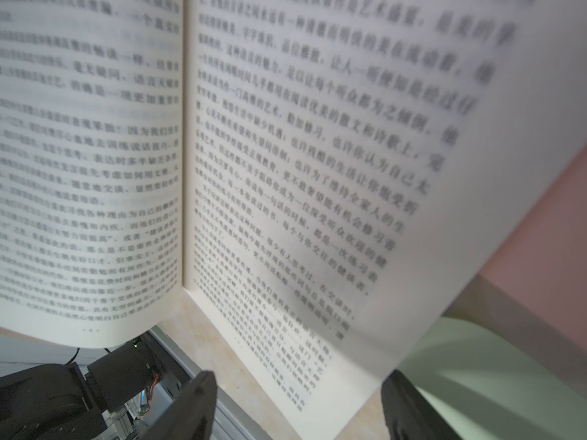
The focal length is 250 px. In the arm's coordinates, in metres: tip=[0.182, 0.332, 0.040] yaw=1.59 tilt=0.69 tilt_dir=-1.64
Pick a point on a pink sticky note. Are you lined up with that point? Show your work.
Pink sticky note: at (579, 213)
Where the gripper would land if lowered vertically: (324, 340)
Error right in the image ≈ 0.057 m
Error up in the image ≈ 0.066 m
Image right, in the arm's axes = (cos(yaw), sin(yaw)) = (cos(1.59), sin(1.59)) = (-0.019, 1.000)
Image up, in the arm's axes = (-sin(yaw), cos(yaw)) = (-1.000, -0.019)
Move = error right × image right + error up × image up = 0.057 × (-0.019, 1.000) + 0.066 × (-1.000, -0.019) = (-0.067, 0.056) m
Target = tip + move = (0.182, 0.332) + (-0.067, 0.056) = (0.115, 0.388) m
Distance to move = √((-0.067)² + 0.056²) = 0.087 m
Lined up (within 0.02 m)? 0.087 ≥ 0.02, so no
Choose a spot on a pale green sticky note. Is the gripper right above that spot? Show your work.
Pale green sticky note: at (482, 380)
Where the gripper would land if lowered vertically: (324, 340)
Error right in the image ≈ 0.053 m
Error up in the image ≈ 0.012 m (as if seen from straight overhead; perspective puts the point's pixel below the landing spot)
Image right, in the arm's axes = (cos(yaw), sin(yaw)) = (cos(1.59), sin(1.59)) = (-0.019, 1.000)
Image up, in the arm's axes = (-sin(yaw), cos(yaw)) = (-1.000, -0.019)
Move = error right × image right + error up × image up = 0.053 × (-0.019, 1.000) + 0.012 × (-1.000, -0.019) = (-0.013, 0.053) m
Target = tip + move = (0.182, 0.332) + (-0.013, 0.053) = (0.169, 0.385) m
Distance to move = √((-0.013)² + 0.053²) = 0.055 m
Lined up (within 0.02 m)? 0.055 ≥ 0.02, so no
